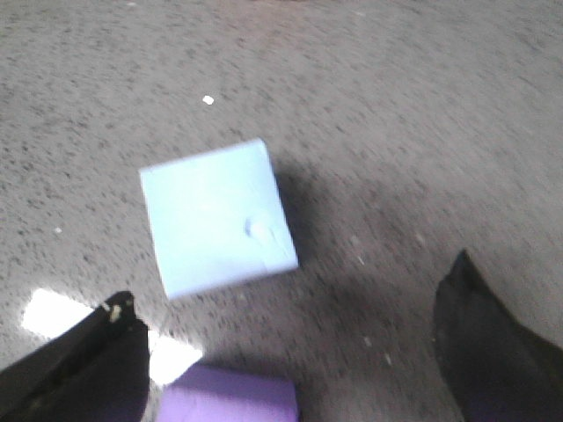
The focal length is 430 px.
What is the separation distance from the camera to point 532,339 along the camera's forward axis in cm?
8.3

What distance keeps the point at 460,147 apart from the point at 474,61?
61 millimetres

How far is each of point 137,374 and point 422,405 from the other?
0.186 m

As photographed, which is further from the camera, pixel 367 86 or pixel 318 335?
pixel 367 86

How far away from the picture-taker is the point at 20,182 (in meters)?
0.265

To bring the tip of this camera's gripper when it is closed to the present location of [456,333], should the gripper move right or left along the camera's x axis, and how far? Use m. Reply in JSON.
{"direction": "right", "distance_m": 0.038}

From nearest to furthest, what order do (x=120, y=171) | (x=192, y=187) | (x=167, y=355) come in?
(x=192, y=187) → (x=167, y=355) → (x=120, y=171)

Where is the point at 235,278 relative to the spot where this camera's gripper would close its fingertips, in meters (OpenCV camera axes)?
(-0.022, 0.003, 0.079)

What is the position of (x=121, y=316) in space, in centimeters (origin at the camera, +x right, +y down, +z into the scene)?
(-3.6, 2.7, 10.1)

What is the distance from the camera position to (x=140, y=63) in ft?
0.928

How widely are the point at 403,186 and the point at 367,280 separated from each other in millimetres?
62

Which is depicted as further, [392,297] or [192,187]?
[392,297]

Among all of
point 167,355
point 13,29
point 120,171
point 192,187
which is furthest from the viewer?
point 13,29

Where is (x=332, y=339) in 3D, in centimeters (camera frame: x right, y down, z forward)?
(3.1, 7.9, 24.5)

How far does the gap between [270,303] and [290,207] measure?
2.27 inches

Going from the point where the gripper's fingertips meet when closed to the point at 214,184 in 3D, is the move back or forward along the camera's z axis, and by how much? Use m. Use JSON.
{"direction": "forward", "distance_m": 0.088}

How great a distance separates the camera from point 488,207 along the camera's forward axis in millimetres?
264

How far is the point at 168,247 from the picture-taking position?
197mm

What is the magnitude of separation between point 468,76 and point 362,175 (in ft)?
0.320

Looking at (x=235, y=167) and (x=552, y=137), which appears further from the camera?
(x=552, y=137)

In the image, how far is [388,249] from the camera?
258 millimetres

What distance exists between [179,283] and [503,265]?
7.37 inches

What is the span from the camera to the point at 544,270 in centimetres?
25.6

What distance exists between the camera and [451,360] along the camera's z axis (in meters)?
0.105

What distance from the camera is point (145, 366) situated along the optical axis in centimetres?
11.6

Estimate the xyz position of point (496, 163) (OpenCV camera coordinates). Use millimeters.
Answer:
(135, -23, 270)

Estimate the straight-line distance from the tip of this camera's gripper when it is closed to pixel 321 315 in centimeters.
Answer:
13.8
